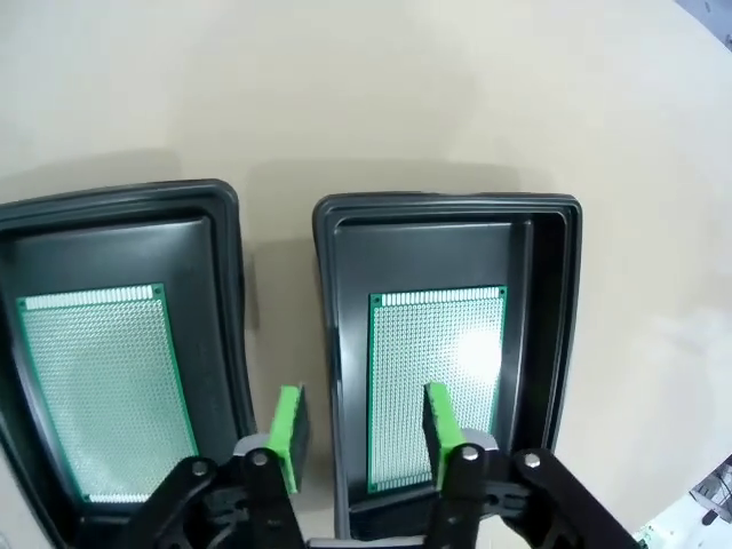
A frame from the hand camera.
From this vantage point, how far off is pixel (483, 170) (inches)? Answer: Its depth is about 8.1 in.
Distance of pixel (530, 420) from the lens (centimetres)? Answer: It's 23.1 cm away.
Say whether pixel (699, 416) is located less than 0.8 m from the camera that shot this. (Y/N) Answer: Y
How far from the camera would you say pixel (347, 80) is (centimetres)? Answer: Depth: 17.5 cm.
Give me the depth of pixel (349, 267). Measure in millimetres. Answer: Depth: 191 mm.
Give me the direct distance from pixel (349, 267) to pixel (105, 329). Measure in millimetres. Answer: Somewhere around 118 mm.
